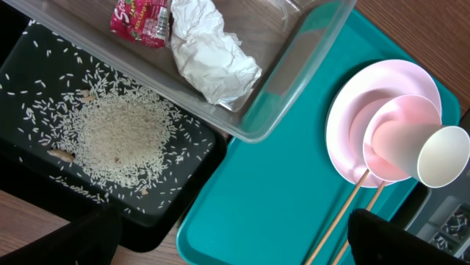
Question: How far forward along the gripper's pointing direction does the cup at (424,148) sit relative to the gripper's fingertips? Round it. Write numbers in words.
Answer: Sixteen centimetres

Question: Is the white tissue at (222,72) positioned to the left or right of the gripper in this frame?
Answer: Left

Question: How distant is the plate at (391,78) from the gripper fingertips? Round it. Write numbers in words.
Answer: Thirty-four centimetres

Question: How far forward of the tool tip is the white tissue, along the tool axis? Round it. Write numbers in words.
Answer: Nineteen centimetres

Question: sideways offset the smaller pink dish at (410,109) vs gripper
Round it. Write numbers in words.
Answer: Twenty-four centimetres to the right

